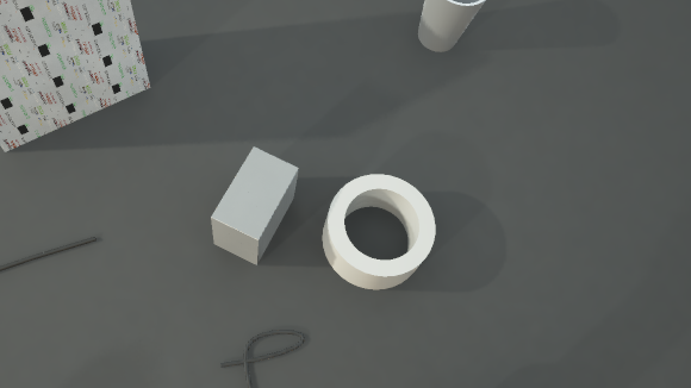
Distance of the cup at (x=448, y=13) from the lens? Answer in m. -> The distance from the camera to the cup at (x=448, y=13) is 0.73 m.
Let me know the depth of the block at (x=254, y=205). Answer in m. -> The camera sees the block at (x=254, y=205) at a depth of 0.61 m.
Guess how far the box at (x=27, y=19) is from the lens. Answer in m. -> The distance between the lens and the box at (x=27, y=19) is 0.54 m.
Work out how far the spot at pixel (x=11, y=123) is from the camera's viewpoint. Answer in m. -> Seen from the camera, the spot at pixel (x=11, y=123) lies at a depth of 0.64 m.
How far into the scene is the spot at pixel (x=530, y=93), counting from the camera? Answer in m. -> Along the camera's viewing axis, the spot at pixel (x=530, y=93) is 0.80 m out.
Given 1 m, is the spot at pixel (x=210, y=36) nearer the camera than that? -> yes
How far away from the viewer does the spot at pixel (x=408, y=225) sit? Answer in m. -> Seen from the camera, the spot at pixel (x=408, y=225) lies at a depth of 0.69 m.
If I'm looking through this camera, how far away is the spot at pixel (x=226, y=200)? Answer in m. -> The range from the camera to the spot at pixel (x=226, y=200) is 0.61 m.
